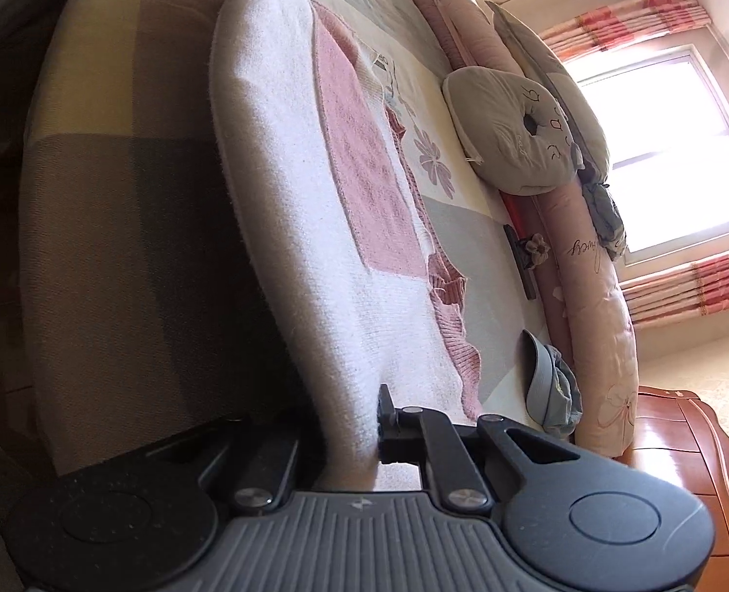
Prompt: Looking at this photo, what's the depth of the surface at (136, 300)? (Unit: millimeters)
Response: 131 mm

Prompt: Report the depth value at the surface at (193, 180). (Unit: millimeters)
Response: 167 mm

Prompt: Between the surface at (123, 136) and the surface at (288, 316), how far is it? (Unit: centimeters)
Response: 14.0 cm

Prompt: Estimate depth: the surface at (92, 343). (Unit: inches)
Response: 4.4 in

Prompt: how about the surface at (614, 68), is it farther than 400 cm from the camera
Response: no

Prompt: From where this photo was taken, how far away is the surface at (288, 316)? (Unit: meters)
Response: 0.090 m

